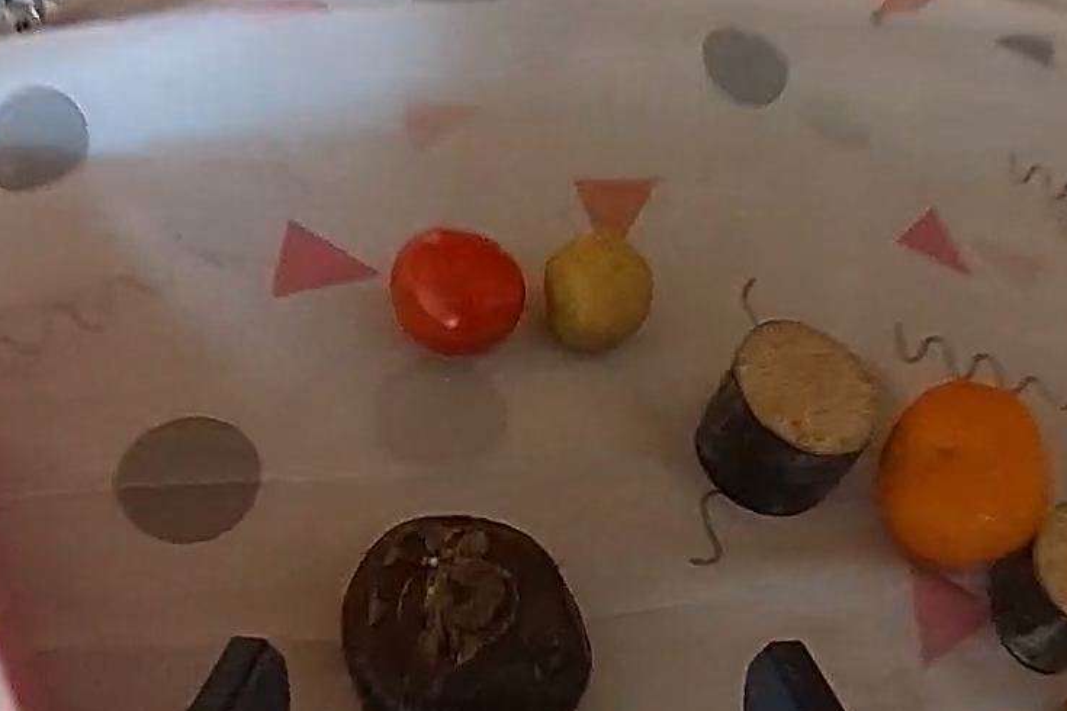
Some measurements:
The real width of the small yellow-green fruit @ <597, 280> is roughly twenty-four millimetres.
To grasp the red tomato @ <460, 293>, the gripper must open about twenty-nine millimetres.
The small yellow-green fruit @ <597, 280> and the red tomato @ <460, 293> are thirty millimetres apart.
